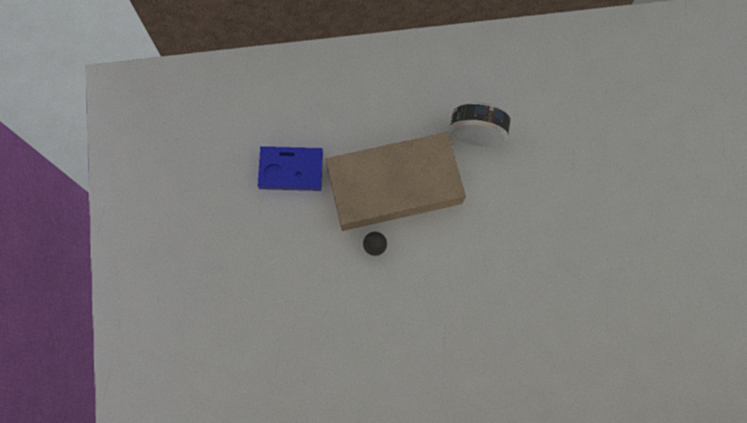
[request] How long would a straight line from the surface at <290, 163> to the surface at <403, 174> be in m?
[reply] 0.167
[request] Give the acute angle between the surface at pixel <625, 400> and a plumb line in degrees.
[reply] 90
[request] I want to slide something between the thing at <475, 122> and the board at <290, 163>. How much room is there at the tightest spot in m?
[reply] 0.187
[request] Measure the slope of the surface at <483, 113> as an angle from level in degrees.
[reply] 3
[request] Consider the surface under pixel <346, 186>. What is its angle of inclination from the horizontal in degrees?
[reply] 0
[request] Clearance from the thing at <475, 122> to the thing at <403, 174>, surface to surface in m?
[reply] 0.005
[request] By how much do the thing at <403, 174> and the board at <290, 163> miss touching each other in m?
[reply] 0.006
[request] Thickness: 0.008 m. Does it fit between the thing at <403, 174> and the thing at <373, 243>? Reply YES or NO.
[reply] YES
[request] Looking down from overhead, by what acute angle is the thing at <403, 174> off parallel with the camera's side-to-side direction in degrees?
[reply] 13
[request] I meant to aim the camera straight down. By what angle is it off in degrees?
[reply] 15
